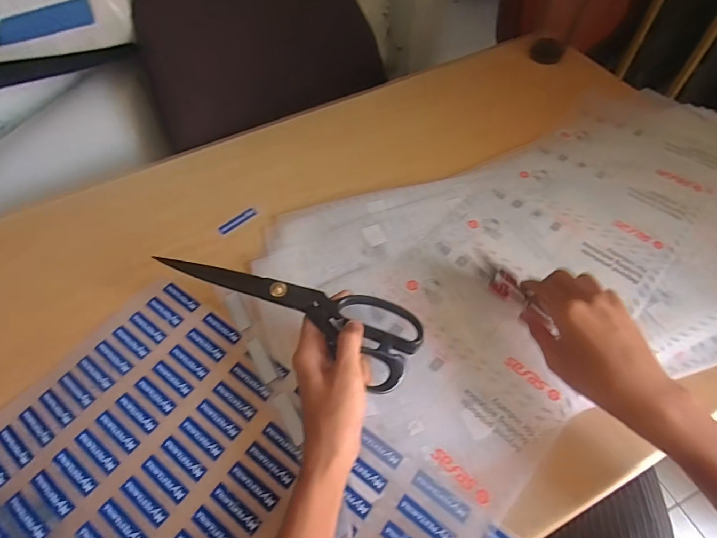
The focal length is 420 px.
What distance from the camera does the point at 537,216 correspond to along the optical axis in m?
0.486

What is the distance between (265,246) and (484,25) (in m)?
0.689

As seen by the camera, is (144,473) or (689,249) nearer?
(144,473)

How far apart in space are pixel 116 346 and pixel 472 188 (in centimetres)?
43.5

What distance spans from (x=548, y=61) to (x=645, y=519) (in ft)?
2.163

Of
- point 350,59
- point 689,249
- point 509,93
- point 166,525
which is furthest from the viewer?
point 350,59

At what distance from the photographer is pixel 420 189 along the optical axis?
0.516m

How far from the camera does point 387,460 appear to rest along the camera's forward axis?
1.179ft

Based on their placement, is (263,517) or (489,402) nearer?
(263,517)

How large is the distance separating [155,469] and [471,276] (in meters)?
0.351

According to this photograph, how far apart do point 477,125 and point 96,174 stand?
0.584 metres

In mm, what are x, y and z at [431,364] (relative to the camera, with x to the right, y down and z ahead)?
(69, 91, 396)

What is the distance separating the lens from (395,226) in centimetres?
48.5

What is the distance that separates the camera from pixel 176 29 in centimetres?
56.4

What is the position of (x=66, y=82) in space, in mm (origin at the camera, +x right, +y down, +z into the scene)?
(-498, -318, 714)

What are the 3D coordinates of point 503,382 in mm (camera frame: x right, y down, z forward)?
(135, 106, 390)

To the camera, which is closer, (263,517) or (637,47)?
(263,517)

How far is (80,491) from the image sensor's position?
0.352 m

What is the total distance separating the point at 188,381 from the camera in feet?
1.339

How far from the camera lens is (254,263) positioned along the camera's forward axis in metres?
0.474

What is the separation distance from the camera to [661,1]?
2.309ft

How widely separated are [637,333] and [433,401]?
0.174 metres

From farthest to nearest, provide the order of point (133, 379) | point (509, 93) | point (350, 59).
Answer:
point (350, 59)
point (509, 93)
point (133, 379)
